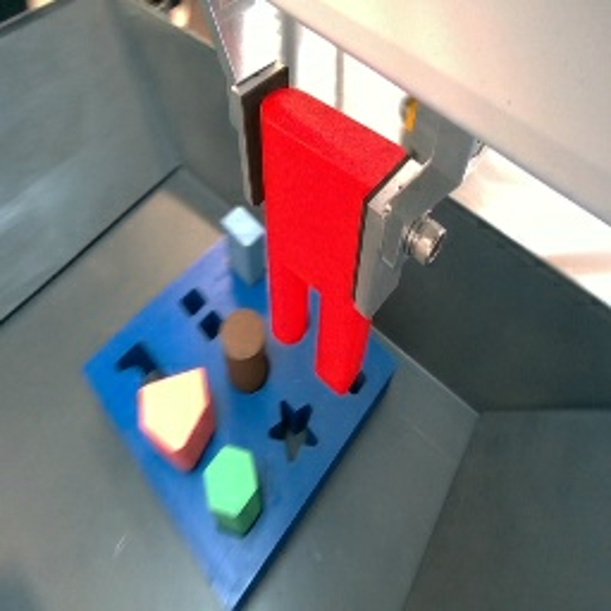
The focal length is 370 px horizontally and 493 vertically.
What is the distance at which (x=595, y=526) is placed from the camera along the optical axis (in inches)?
10.88

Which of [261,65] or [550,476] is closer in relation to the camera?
[261,65]

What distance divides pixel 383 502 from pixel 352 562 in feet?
0.174

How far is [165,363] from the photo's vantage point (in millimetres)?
375

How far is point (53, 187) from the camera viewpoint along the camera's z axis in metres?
0.479

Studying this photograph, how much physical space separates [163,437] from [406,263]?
10.82 inches

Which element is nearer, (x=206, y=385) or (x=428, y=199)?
(x=428, y=199)

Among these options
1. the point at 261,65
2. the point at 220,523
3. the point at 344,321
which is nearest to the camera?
the point at 261,65

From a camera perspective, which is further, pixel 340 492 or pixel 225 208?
pixel 225 208

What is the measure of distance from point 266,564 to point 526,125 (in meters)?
0.320

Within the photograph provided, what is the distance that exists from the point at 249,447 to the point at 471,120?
30.8 centimetres

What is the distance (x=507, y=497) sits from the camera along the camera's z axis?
1.089ft

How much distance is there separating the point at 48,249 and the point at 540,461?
1.904 feet

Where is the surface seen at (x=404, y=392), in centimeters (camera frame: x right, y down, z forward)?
(12.0, 7.5, 42.3)

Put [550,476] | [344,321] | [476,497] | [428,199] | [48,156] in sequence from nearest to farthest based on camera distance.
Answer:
[428,199] < [344,321] < [550,476] < [476,497] < [48,156]

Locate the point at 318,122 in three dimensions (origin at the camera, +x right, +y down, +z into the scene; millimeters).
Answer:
(7, -48, 129)

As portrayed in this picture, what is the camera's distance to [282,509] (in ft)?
1.046

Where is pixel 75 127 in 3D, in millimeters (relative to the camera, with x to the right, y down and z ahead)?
(-299, -178, 493)

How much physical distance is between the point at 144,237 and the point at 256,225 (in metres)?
0.207

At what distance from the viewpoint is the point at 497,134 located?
0.068 m

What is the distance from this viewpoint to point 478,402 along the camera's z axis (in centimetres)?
40.9

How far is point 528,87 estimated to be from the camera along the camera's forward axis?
61 mm

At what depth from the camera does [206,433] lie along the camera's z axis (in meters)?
0.323
